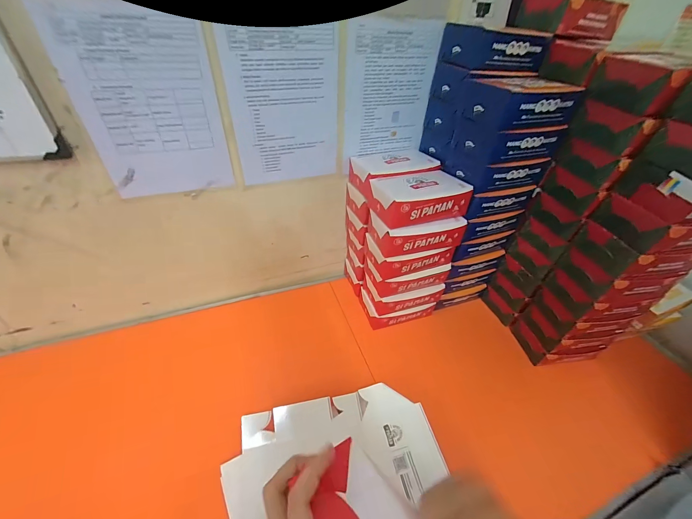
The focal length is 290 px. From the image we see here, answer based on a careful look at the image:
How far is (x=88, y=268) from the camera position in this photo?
640mm

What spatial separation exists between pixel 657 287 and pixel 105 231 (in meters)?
1.086

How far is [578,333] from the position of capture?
62.9 centimetres

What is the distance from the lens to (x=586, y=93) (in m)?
0.503

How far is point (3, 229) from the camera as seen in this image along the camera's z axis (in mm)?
526

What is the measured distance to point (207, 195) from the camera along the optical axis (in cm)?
62.9

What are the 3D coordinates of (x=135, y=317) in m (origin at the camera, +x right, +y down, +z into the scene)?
(-0.535, 0.147, 0.740)

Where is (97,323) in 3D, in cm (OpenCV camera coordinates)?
(-60.9, 15.7, 71.4)

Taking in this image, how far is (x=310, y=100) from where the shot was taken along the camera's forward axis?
1.892ft

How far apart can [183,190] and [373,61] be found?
0.458m

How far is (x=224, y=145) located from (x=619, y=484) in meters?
1.076

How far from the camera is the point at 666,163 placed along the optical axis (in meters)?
0.434

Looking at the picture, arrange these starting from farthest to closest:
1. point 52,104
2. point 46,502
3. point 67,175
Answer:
1. point 46,502
2. point 67,175
3. point 52,104

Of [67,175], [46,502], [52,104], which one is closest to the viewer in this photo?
[52,104]

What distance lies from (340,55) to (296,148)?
0.190m

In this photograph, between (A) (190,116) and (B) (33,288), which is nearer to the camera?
(A) (190,116)

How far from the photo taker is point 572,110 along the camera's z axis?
20.86 inches

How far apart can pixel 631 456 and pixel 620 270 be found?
411mm

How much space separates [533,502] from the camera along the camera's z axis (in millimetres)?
700

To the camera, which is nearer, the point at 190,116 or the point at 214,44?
the point at 214,44

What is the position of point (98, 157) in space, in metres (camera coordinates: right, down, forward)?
(-0.426, -0.176, 0.503)

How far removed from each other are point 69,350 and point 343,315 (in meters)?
0.618
